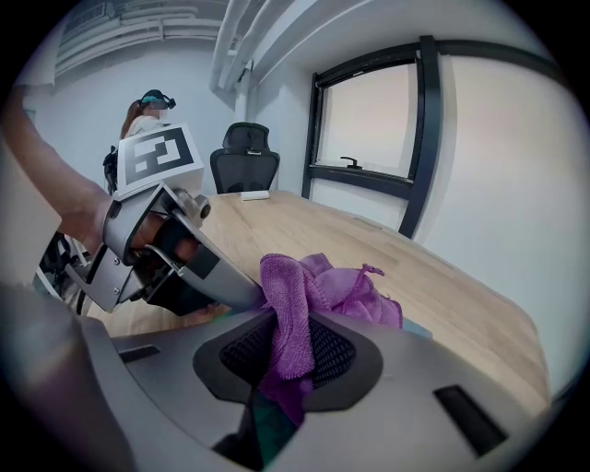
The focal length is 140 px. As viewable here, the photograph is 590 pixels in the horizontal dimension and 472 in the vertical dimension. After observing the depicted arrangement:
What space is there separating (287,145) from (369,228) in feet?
3.046

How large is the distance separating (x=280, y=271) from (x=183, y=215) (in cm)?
8.3

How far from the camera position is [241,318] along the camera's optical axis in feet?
0.271

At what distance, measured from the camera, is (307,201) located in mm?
675

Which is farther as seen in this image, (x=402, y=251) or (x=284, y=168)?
(x=284, y=168)

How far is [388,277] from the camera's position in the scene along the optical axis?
0.214 metres

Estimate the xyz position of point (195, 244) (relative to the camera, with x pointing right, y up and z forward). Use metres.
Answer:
(-0.068, -0.003, 0.085)

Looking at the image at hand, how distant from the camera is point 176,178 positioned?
75mm

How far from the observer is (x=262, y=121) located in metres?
1.125

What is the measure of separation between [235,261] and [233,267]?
0.149m

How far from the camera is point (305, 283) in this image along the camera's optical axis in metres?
0.107

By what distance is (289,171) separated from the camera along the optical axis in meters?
1.064

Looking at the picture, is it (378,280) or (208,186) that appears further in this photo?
(208,186)

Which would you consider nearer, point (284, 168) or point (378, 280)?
point (378, 280)

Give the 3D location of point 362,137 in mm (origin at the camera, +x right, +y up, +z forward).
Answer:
(444, 661, 715)

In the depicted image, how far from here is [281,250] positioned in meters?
0.275

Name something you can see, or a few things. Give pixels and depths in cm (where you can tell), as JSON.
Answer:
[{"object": "cloth", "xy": [313, 296], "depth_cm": 10.2}, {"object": "person", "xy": [143, 112]}]

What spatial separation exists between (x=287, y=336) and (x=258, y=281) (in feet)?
0.386
